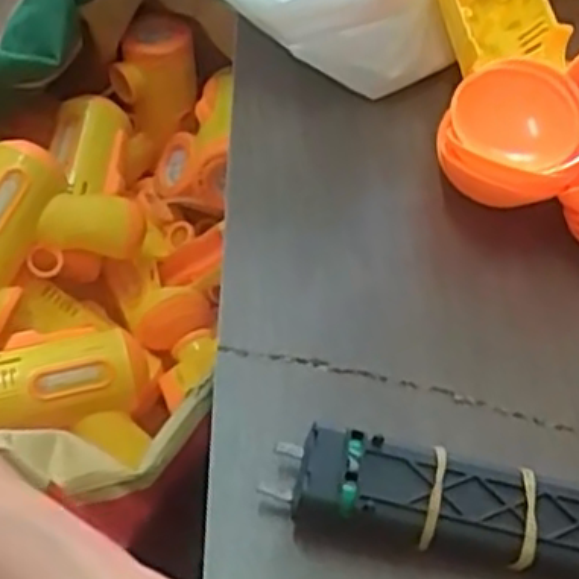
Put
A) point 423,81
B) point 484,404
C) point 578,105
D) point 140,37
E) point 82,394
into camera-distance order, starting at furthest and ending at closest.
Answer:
point 140,37
point 82,394
point 423,81
point 578,105
point 484,404

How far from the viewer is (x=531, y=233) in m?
0.403

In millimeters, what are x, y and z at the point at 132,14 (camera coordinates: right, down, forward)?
(-119, -209, 684)

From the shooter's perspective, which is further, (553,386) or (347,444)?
(553,386)

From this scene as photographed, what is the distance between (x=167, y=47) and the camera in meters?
0.712

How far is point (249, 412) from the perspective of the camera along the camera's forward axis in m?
0.344

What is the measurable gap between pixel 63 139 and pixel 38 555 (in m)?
0.481

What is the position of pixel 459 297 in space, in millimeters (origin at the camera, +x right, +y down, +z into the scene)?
(71, 3, 380)

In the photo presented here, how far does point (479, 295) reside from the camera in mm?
382

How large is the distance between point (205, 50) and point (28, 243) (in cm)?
21.7

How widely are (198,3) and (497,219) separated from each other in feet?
1.231

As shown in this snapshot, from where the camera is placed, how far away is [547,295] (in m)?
0.386

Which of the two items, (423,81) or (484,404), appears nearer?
(484,404)

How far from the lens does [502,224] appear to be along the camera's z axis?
40.5cm

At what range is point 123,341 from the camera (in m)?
0.603

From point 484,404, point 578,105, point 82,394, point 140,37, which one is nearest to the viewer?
point 484,404

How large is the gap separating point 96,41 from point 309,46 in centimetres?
30.5

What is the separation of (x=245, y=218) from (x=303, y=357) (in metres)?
0.072

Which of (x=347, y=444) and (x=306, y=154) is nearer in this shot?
(x=347, y=444)

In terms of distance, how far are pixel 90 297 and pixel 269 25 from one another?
1.074 ft

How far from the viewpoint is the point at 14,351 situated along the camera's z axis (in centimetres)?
59.3

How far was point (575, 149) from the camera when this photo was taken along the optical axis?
382mm

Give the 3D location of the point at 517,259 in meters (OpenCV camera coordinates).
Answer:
(0.099, -0.013, 0.396)
